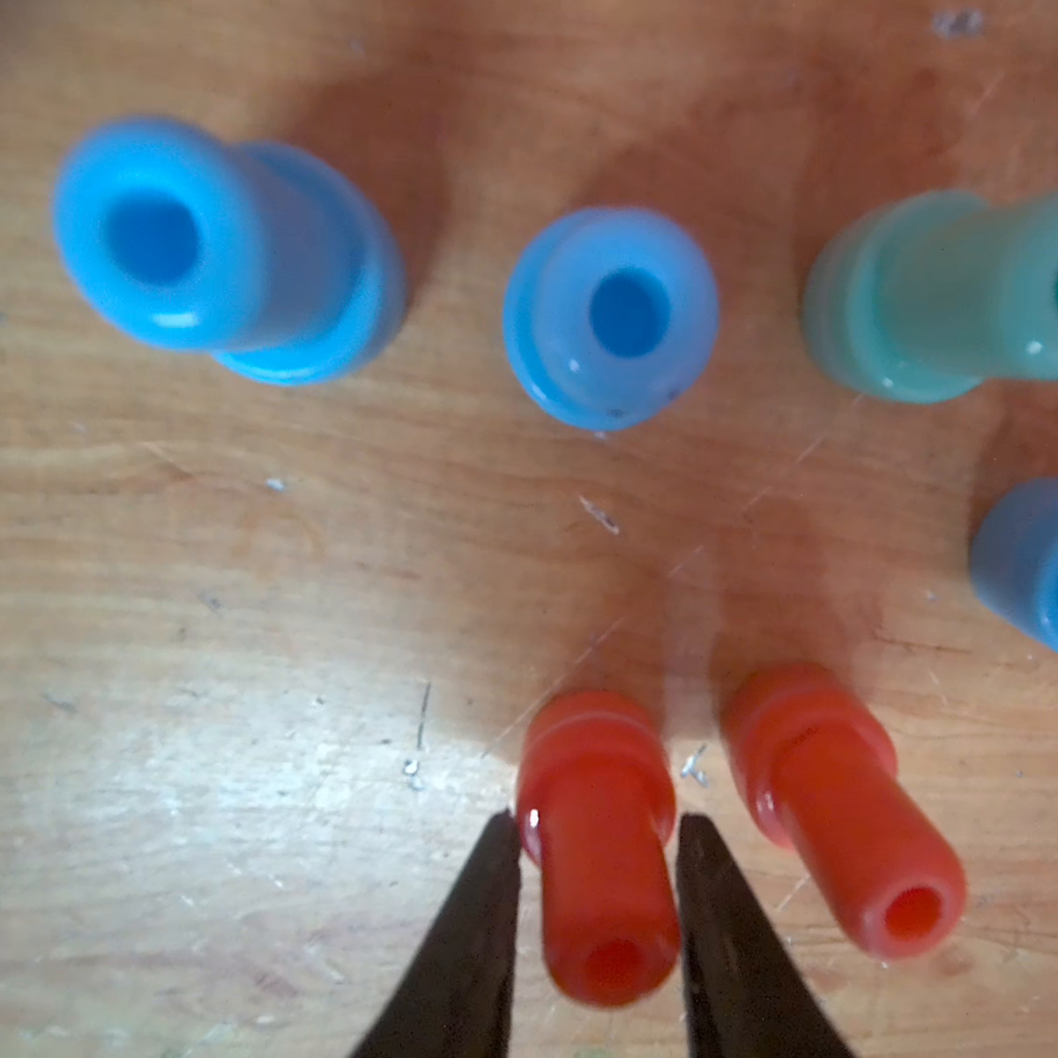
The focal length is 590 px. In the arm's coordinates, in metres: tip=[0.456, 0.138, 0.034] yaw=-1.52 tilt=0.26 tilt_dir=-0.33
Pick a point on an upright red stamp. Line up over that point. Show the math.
Upright red stamp: pixel (602, 917)
Going straight down, the gripper lands at: (605, 854)
Error right in the image ≈ -0.003 m
Error up in the image ≈ 0.009 m, after correcting for the viewing angle (in raw pixels, the point is below the landing spot)
Image right, in the arm's axes = (cos(yaw), sin(yaw)) = (cos(-1.52), sin(-1.52)) = (0.051, -0.999)
Image up, in the arm's axes = (-sin(yaw), cos(yaw)) = (0.999, 0.051)
Move = error right · image right + error up · image up = -0.003 · (0.051, -0.999) + 0.009 · (0.999, 0.051) = (0.009, 0.003) m
Target = tip + move = (0.456, 0.138) + (0.009, 0.003) = (0.465, 0.141) m
Length of the move = √(0.009² + 0.003²) = 0.009 m
Lined up already (within 0.02 m)? 0.009 < 0.02, so yes
